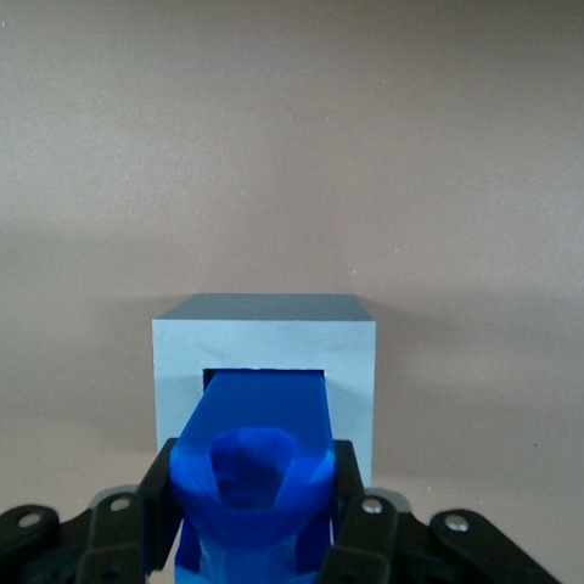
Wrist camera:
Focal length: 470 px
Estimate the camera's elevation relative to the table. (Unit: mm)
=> 260 mm
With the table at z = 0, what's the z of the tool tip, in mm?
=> 113 mm
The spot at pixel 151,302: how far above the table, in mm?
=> 0 mm
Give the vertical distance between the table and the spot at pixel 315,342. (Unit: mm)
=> 80 mm
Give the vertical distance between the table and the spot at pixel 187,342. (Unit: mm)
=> 79 mm
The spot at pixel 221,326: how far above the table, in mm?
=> 80 mm
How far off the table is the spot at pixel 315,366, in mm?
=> 80 mm
